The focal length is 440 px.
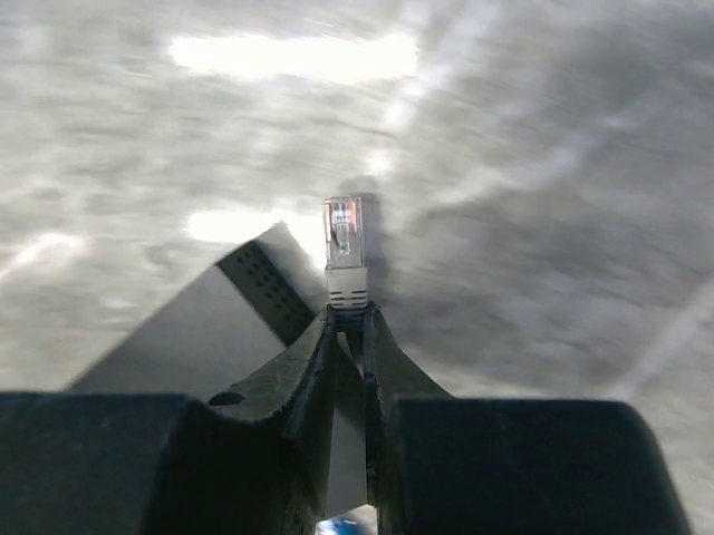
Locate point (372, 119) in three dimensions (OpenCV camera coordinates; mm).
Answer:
(2, -44, 133)

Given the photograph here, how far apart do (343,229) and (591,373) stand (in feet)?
0.313

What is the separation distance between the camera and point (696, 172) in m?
0.118

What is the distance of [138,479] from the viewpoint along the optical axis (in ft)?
0.100

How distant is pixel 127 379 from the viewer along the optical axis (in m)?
0.170

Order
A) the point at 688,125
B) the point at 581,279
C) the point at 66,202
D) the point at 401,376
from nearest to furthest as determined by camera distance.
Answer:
the point at 401,376
the point at 688,125
the point at 581,279
the point at 66,202

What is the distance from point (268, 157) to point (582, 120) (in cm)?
9.5

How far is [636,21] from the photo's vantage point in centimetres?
10.9

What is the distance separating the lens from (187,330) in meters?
0.156

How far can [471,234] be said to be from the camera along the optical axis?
138 millimetres

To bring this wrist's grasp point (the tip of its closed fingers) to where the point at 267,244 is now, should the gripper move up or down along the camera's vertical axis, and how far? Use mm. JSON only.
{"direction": "up", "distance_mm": 26}

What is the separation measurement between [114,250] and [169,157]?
1.93 inches

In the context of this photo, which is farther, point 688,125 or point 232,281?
point 232,281

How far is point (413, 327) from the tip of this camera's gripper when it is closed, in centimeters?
2.3

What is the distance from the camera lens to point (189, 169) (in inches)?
6.03

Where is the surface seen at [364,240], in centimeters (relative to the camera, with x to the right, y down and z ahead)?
(0.0, -0.8, 14.7)

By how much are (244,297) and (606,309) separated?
11.5 centimetres

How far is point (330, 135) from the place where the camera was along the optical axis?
0.137 metres

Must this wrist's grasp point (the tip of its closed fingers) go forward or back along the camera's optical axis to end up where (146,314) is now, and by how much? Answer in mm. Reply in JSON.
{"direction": "forward", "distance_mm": 33}

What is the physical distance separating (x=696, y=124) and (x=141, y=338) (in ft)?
0.625

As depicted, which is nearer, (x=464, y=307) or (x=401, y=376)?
(x=401, y=376)

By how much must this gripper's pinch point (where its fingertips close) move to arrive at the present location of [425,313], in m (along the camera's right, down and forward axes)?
(0.026, -0.002, 0.003)

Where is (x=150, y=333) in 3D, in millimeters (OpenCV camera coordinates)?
(-81, 26, 164)

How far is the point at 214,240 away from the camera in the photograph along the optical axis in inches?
6.35

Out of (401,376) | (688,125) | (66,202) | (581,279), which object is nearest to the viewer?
(401,376)

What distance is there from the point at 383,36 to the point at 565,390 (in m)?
0.128
